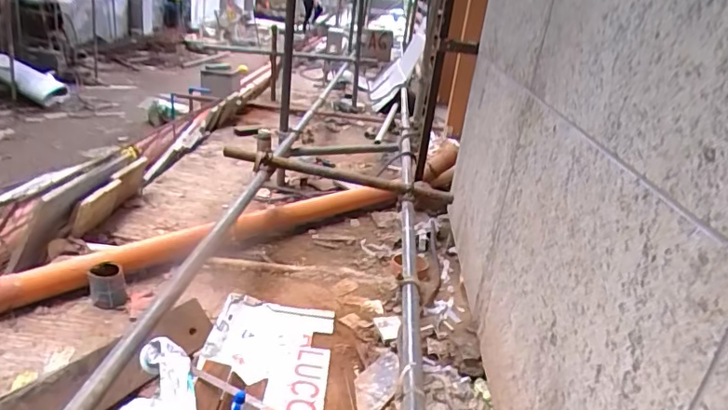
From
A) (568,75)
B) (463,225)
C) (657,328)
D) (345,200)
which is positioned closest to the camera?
(657,328)

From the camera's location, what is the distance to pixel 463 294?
2.175 m

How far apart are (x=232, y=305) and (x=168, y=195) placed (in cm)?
100.4

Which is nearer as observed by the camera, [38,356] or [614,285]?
[614,285]

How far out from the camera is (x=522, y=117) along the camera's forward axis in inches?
59.55

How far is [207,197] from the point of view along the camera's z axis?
8.652 ft

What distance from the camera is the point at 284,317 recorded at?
6.031 ft

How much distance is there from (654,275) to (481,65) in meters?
1.625

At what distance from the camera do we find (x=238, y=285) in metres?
1.972

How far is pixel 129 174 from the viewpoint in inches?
87.75

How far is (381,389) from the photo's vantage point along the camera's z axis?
1.531 metres

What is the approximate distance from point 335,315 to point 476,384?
56.1 cm

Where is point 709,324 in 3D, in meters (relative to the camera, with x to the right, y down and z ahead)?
(0.408, 0.141, 0.608)

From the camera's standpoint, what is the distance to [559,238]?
3.680 ft

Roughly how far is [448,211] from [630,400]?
6.134ft

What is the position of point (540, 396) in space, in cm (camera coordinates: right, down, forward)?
(37.9, 41.1, 110.6)

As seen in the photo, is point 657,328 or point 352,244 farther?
point 352,244

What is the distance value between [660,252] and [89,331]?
1597mm

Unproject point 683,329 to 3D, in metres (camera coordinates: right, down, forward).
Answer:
(0.406, 0.158, 0.654)

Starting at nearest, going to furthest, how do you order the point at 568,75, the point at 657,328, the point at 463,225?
the point at 657,328
the point at 568,75
the point at 463,225

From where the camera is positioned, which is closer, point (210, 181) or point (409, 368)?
point (409, 368)

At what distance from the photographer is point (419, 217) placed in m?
2.732

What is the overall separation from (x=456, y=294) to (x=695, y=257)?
1558mm
